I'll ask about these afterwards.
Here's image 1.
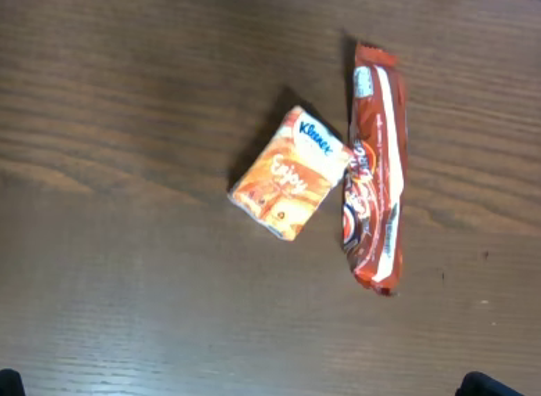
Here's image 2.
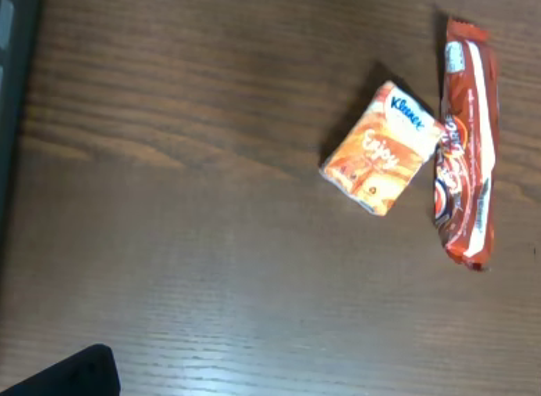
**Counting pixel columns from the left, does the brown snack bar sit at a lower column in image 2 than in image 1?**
No.

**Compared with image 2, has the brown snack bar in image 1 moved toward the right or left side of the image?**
Left.

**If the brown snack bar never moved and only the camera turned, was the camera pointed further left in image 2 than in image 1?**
Yes.

